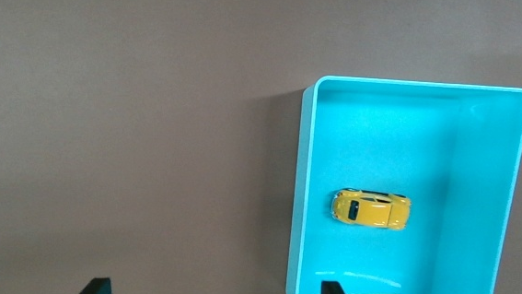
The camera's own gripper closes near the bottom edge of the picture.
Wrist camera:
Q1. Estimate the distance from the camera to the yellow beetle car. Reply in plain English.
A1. Close to 46.5 centimetres.

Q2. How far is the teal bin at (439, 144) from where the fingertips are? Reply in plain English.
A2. Around 43.9 centimetres, I'd say.

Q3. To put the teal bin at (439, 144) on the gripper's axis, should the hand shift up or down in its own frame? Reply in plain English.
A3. Move up.

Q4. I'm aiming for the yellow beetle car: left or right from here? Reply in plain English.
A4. right

